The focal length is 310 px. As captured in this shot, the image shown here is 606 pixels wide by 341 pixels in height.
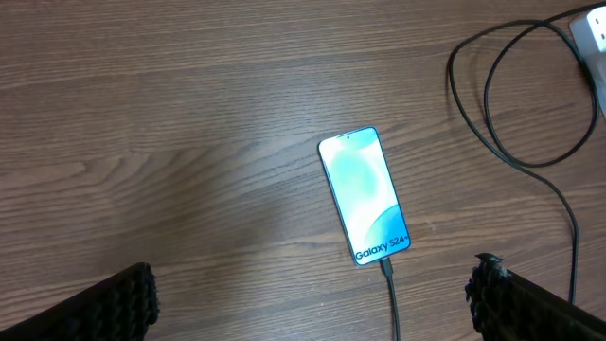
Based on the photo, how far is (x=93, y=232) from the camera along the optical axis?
326 mm

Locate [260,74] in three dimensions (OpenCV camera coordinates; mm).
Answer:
(-50, -113, 360)

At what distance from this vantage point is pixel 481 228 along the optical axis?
1.340ft

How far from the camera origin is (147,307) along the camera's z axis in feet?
0.293

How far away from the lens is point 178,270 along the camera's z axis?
341 mm

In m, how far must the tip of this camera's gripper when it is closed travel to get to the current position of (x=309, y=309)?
0.302

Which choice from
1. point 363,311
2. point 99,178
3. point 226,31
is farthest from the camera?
point 363,311

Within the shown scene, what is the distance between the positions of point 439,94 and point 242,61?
253 mm

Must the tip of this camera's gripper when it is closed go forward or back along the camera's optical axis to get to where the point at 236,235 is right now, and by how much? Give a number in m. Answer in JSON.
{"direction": "forward", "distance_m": 0.257}

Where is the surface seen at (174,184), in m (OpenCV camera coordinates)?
(-0.144, 0.014, 0.342)

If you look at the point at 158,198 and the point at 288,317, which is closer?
the point at 158,198

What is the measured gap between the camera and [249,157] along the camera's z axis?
0.356m

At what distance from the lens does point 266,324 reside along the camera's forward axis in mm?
358

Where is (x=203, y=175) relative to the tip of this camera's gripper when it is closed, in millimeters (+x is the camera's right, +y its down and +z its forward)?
(-113, -29, 252)

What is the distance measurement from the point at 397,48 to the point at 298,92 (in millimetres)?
141

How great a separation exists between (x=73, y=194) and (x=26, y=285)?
0.336 feet

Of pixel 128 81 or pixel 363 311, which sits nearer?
pixel 128 81

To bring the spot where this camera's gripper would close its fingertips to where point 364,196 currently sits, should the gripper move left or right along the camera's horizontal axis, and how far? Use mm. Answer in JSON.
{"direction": "right", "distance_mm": 73}

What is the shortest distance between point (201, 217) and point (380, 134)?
9.26 inches

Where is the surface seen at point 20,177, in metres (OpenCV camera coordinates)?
(-0.293, 0.007, 0.315)

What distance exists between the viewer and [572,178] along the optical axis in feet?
1.428

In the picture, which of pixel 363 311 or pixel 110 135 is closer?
pixel 110 135

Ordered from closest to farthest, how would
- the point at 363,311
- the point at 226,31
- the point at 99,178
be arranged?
the point at 99,178 < the point at 226,31 < the point at 363,311

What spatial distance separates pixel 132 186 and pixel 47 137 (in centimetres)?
9.7

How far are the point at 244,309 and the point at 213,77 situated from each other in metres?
0.269

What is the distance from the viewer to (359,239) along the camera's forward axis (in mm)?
371

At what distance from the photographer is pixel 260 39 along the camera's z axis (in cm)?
36.0
